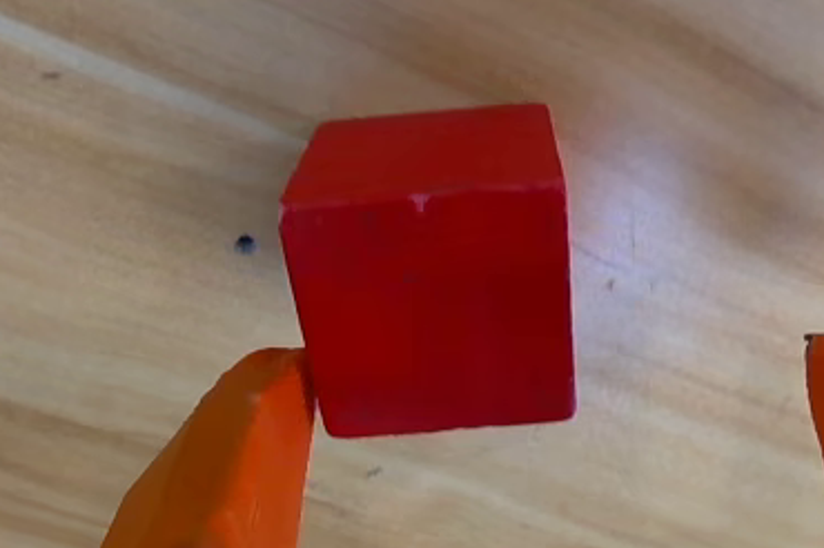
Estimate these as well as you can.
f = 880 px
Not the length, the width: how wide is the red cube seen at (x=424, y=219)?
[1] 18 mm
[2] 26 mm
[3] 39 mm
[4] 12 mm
[3]
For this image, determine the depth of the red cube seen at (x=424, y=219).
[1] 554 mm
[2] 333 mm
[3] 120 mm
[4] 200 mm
[3]
